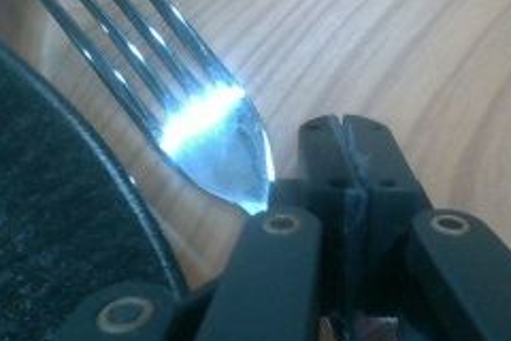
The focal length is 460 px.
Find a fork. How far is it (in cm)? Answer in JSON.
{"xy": [203, 131], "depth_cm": 10.6}
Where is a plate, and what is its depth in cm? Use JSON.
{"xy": [5, 224], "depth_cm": 9.2}
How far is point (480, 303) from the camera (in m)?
0.062
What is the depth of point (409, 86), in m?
0.110
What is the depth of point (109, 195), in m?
0.087
